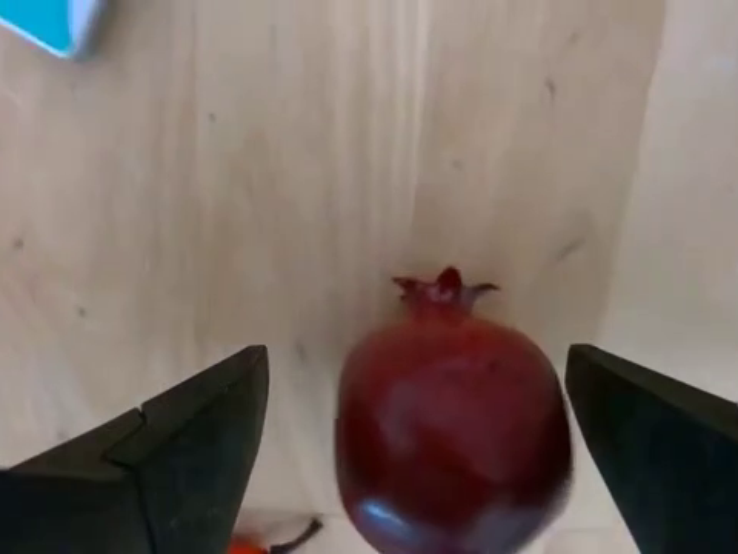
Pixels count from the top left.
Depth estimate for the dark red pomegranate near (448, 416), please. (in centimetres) 8.4 cm
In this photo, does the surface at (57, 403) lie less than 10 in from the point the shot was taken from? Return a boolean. true
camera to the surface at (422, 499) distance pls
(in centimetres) 8.2 cm
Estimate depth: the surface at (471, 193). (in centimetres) 10.9 cm
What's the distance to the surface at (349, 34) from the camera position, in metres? 0.097 m
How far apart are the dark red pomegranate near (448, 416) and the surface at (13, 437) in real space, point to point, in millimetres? 104 mm
